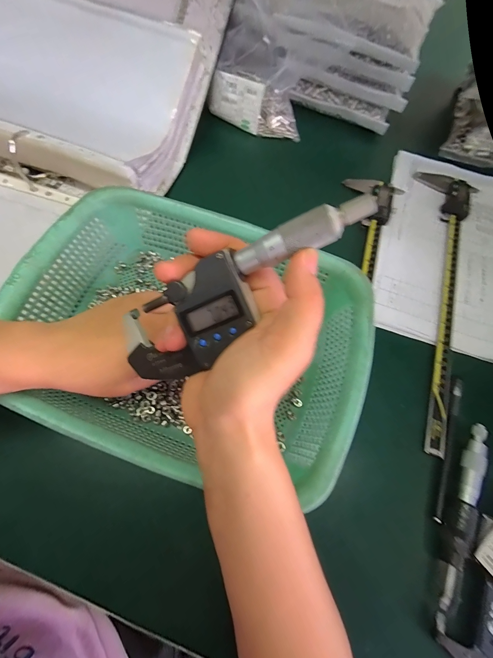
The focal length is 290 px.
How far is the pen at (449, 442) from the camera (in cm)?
27.8
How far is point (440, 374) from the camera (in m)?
0.328
